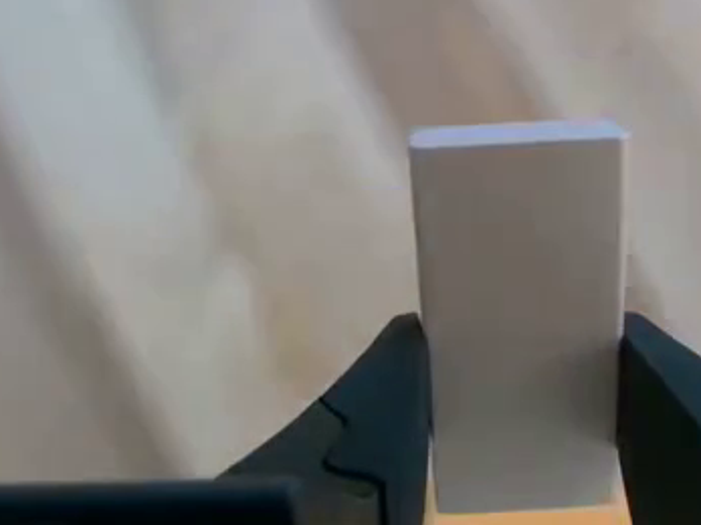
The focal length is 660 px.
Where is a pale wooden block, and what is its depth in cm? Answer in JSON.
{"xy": [516, 182], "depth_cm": 9.1}
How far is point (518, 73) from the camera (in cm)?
18.7
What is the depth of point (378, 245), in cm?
18.2
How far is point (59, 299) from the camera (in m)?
0.174
